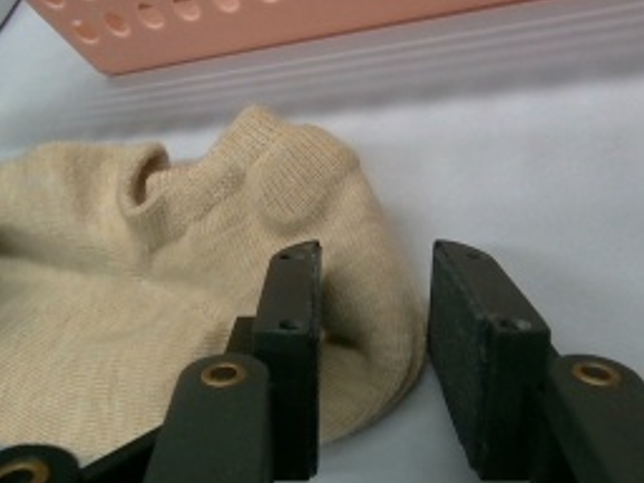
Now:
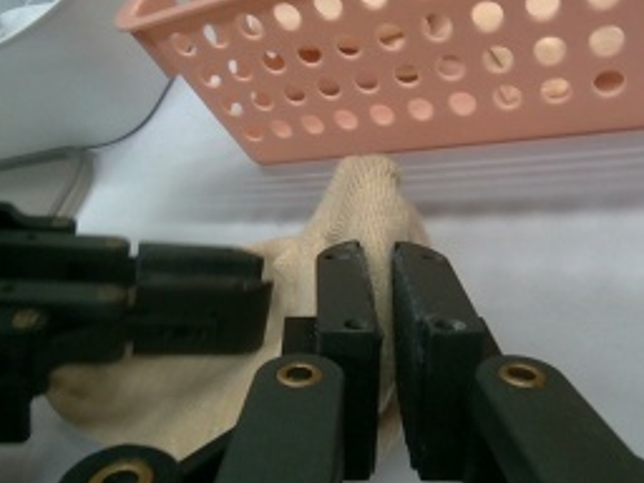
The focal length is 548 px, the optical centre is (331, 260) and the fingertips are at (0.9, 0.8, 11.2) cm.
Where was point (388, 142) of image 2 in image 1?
[245, 37]
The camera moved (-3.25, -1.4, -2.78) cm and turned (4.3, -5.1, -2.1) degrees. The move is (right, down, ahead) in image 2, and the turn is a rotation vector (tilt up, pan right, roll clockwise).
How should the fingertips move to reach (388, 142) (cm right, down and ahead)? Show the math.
Same point in image 1: (245, 37)
Lens distortion: small
Corrected for the turn = (245, 37) rotated by (-4.3, 5.1, 2.1) degrees = (303, 83)
Disparity in x = 303 - 388 = -85 px
Pixels from centre = 303 - 331 = -28 px
Depth = (focal length × move right - pixels from centre × move ahead) / disparity = (548 × (-3.25) - (-28) × (-2.78)) / (-85) = (-1781 - 77.84) / (-85) = -1858.84 / (-85) = 21.9 cm
Right of the camera = (x - centre x) × depth / focal length = (388 - 331) × 21.9 / 548 = 2.3 cm
Down from the camera = (y - centre y) × depth / focal length = (142 - 260) × 21.9 / 548 = -4.7 cm
From the fingertips = (right, down, depth) - fingertips = (2.3, -4.7, 21.9) - (0.9, 0.8, 11.2) = (1.4, -5.5, 10.7) cm
Is that point where the fingertips would close? no
